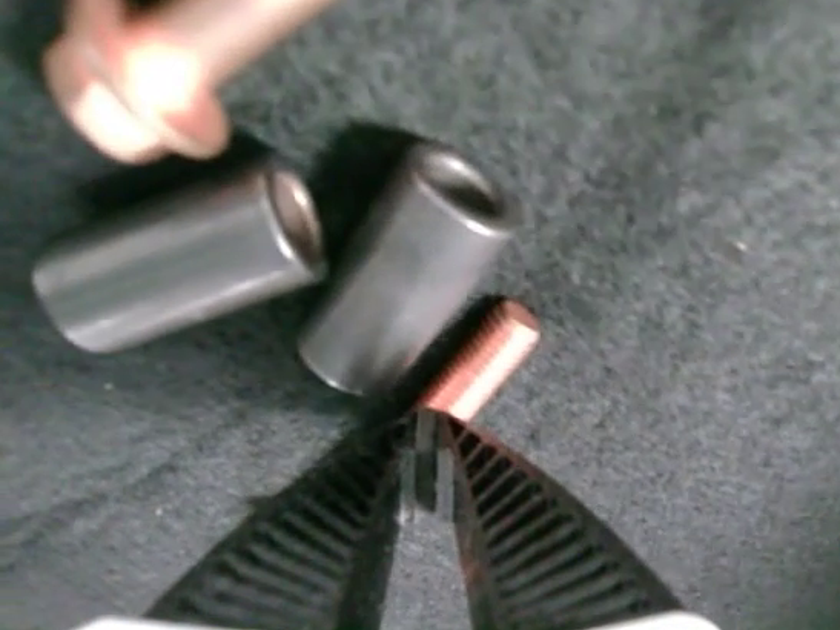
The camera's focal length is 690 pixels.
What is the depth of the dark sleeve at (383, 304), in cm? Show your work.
Physical size ~ 3.8 cm
Opposite edges: (328, 385), (477, 170)
Size in the image = sqrt((477 - 328)**2 + (385 - 170)**2) = 262 px
Distance from the camera = focal length * physical size / size in the image = 690 * 3.8 / 262 = 10.0 cm
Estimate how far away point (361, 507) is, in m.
0.103
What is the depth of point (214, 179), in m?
0.087
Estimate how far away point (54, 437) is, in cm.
11.9
